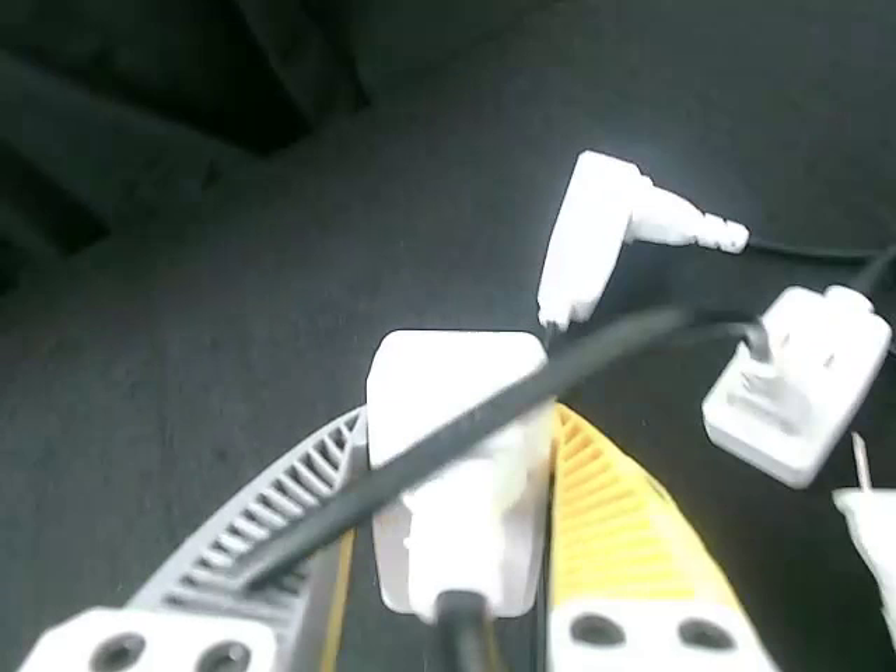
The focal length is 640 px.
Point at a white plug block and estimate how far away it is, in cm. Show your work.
Position in the image: (779, 413)
Edge pixels: (746, 459), (854, 291)
Apparent span = √((854 - 746)² + (459 - 291)²) = 200 px
Physical span ≈ 5.9 cm
Distance from the camera = focal length × physical span / apparent span = 640 × 5.9 / 200 = 18.9 cm
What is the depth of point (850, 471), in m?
0.18
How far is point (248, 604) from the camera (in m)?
0.08
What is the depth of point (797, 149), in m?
0.22
